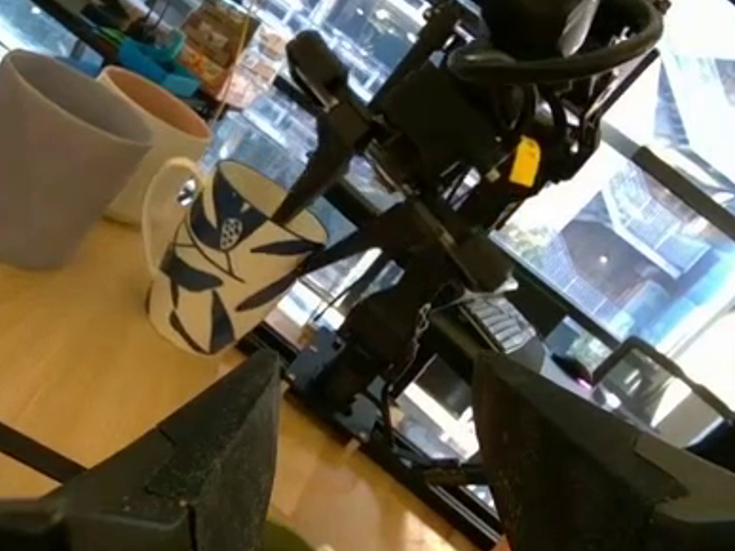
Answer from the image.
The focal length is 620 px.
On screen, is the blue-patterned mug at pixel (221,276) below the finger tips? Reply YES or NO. NO
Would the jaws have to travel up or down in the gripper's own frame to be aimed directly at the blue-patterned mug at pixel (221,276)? down
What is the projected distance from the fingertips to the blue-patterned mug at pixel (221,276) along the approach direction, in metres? 0.242 metres
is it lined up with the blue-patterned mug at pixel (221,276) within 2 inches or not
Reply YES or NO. NO
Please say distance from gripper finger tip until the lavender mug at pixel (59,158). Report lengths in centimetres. 26.1 centimetres
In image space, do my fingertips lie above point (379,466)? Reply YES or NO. YES
